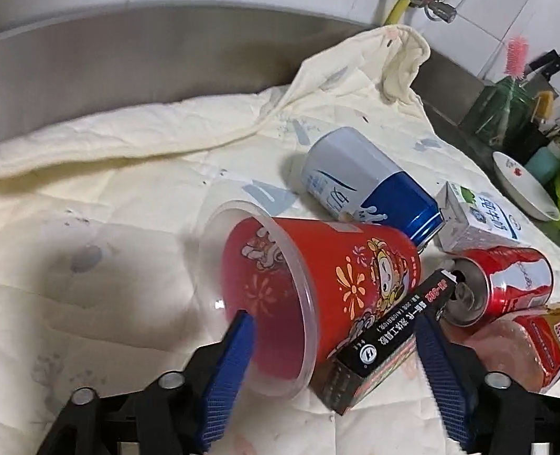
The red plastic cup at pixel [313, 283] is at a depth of 117 millimeters.
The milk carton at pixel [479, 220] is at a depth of 258 millimeters.
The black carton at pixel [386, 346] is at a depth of 145 millimeters.
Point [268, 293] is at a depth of 153 millimeters.
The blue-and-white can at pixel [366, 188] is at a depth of 221 millimeters.
